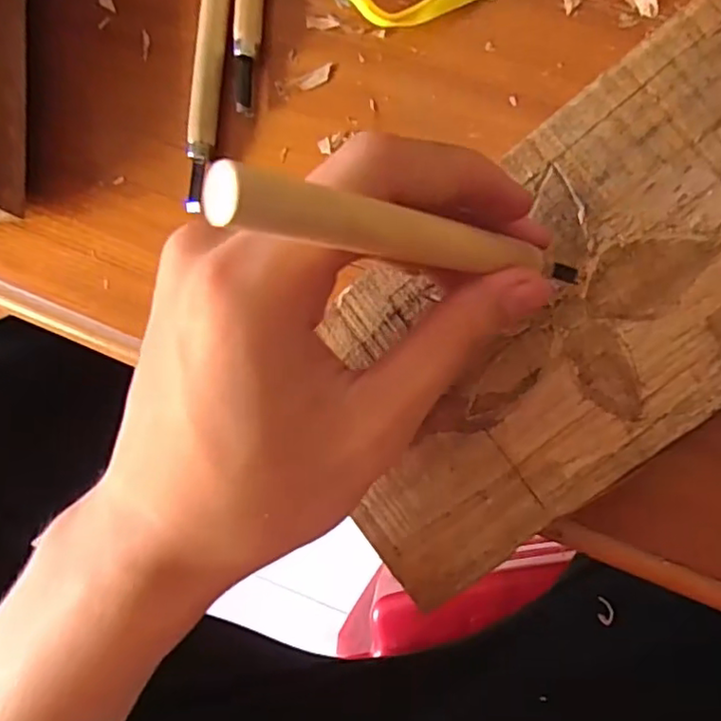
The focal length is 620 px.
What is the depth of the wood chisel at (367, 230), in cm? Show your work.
Edge pixels: (202, 186), (576, 283)
Physical size ≈ 9.2 cm
Size in pixels = √((576 − 202)² + (283 − 186)²) = 386 px
Depth = focal length × physical size / size in pixels = 620 × 9.2 / 386 = 14.8 cm
